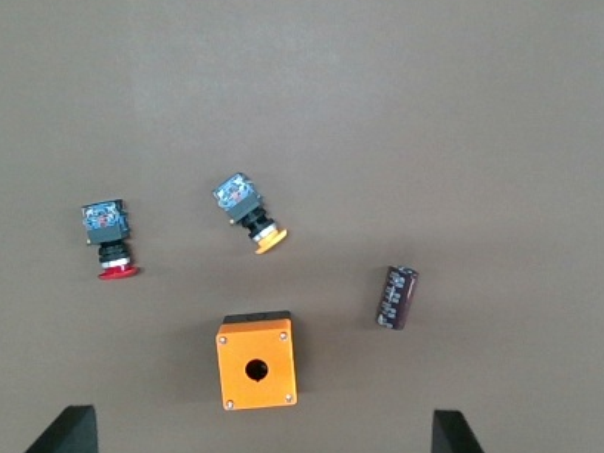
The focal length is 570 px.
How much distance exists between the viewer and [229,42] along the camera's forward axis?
0.570 meters

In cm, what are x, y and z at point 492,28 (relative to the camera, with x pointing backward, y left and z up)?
(-57.1, -19.3, 20.1)

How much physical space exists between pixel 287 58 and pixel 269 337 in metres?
0.277

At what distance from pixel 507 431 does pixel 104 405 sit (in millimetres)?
447

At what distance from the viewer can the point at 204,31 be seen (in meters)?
0.568

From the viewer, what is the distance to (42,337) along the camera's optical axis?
613mm

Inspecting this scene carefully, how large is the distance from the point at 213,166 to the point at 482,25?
308mm

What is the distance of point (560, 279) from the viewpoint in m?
0.612

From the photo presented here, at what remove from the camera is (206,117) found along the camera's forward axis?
1.905 ft

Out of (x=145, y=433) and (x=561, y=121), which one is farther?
(x=145, y=433)

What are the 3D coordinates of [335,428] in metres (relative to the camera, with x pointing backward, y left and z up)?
(-0.634, -0.038, -0.223)

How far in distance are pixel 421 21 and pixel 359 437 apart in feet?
1.475

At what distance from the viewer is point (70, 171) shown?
58.7cm

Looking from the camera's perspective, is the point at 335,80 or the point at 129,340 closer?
the point at 335,80

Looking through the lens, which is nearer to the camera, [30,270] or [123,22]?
[123,22]

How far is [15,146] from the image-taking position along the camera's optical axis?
0.583 metres

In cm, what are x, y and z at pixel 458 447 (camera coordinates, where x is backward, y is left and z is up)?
(-12.6, -3.5, -4.9)

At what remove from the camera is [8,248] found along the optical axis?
1.963 feet

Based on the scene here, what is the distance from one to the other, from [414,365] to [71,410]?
518mm

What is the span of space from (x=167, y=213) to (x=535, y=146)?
0.389 m

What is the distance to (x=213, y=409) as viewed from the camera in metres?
0.629
